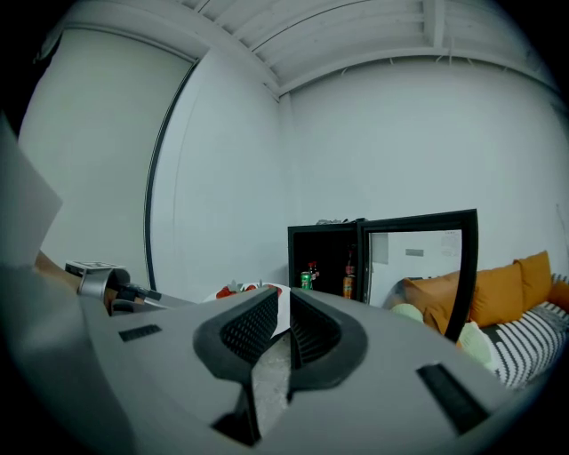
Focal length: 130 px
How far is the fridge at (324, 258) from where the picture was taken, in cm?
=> 76.4
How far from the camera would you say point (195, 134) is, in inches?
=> 22.3
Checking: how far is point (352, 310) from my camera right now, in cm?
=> 6.8
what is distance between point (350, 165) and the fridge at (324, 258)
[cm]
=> 69.1
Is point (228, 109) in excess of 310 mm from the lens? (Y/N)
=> Y.
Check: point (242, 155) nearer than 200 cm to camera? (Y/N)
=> Y.
